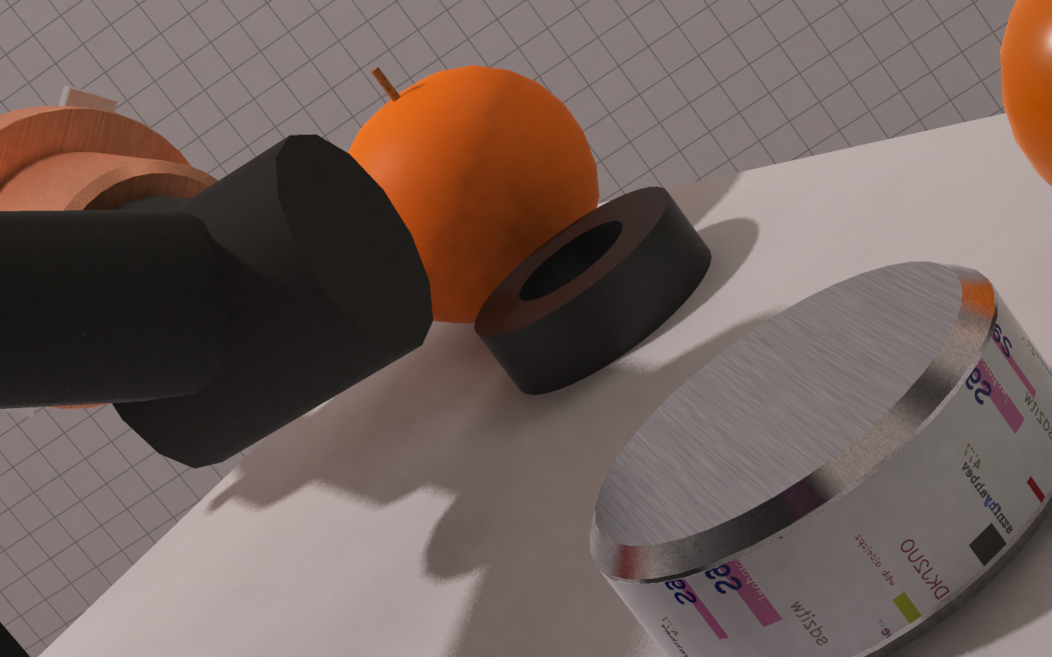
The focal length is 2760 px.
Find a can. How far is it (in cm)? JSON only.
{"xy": [835, 473], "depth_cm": 44.6}
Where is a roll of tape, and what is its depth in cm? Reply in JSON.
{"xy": [601, 303], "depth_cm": 66.8}
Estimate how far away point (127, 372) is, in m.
0.60
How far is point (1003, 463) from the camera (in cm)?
45.5
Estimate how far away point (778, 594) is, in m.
0.45
